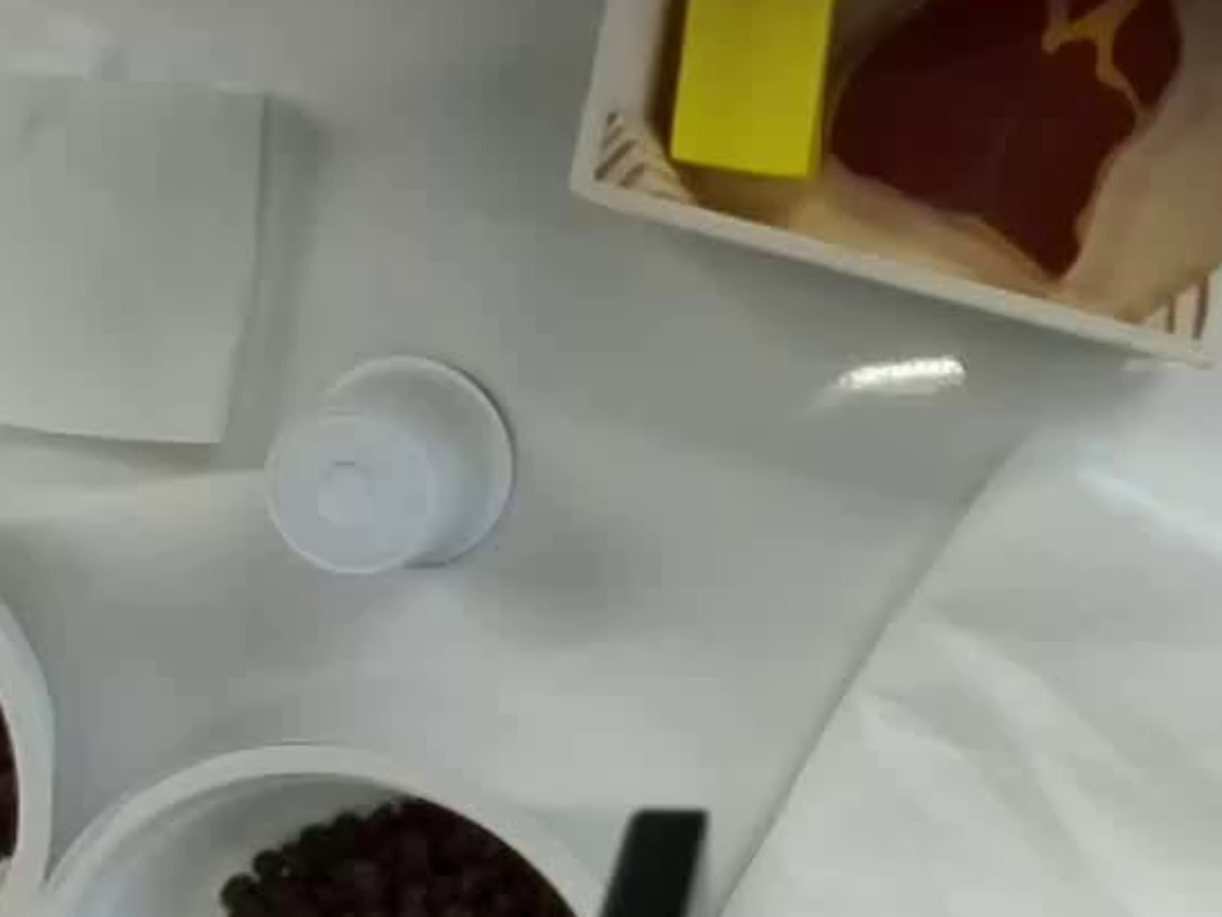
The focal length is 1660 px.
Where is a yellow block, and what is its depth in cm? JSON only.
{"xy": [760, 19], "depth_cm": 34.0}
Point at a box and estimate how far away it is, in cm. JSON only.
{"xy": [1171, 222], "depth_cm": 36.6}
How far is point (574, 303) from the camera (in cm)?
39.2
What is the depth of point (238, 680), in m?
0.422
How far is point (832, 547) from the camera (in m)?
0.402
